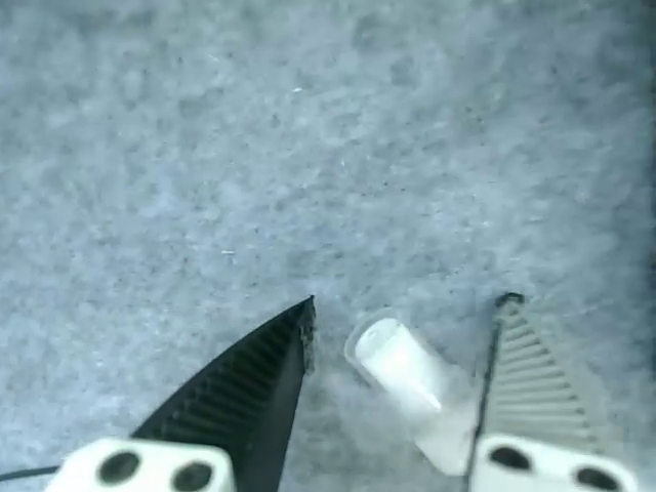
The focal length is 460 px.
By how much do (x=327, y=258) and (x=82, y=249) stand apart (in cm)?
6.7

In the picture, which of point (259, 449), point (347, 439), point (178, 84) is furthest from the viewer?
point (347, 439)

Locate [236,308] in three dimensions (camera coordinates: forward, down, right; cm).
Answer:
(12.8, 1.7, -2.5)

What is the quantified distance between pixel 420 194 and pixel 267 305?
5.1 centimetres

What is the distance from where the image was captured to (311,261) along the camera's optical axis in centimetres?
12.1

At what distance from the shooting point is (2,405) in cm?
14.8

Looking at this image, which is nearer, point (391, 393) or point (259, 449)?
point (259, 449)

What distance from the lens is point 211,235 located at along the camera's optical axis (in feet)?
0.398

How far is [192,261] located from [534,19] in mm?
99

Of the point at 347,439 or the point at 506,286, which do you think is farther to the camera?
the point at 347,439

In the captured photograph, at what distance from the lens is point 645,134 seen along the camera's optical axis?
10.4 centimetres

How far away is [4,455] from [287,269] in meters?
0.122

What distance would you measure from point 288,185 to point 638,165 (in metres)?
0.081

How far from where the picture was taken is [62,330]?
13.6 centimetres

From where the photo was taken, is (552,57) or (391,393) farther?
(391,393)

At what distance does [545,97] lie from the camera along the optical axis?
10.3 cm

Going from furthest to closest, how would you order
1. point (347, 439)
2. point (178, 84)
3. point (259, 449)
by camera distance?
point (347, 439), point (178, 84), point (259, 449)

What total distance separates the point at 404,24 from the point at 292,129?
0.034m

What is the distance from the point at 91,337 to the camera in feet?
0.445

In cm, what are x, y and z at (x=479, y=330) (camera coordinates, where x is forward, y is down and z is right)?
(12.3, 2.3, 4.0)

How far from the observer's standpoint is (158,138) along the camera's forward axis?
11.4cm

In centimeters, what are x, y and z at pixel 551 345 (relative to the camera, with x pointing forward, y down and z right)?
(10.2, 2.2, 4.9)

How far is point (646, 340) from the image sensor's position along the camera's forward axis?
0.120m
